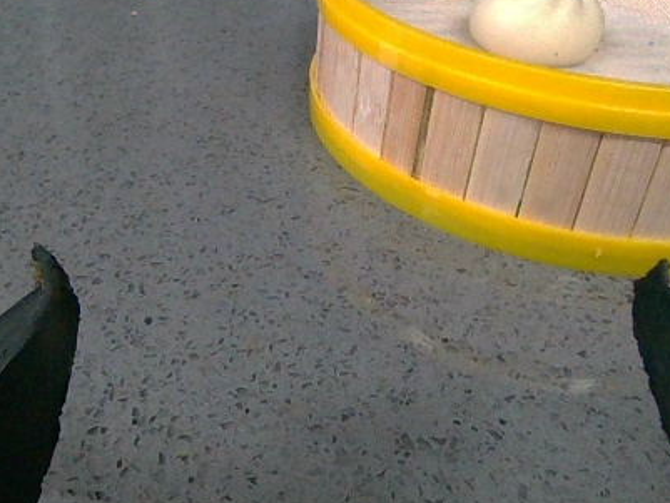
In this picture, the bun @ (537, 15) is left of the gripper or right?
right
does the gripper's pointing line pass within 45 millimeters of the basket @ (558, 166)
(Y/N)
N
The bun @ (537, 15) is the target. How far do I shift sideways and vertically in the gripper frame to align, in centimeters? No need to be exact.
right 10 centimeters and down 2 centimeters
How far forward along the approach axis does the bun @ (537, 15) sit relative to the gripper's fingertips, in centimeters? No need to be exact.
roughly 20 centimeters
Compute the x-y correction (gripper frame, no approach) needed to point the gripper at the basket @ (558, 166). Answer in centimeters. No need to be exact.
right 7 centimeters and down 4 centimeters
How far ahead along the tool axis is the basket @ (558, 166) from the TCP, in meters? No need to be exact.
roughly 0.10 meters
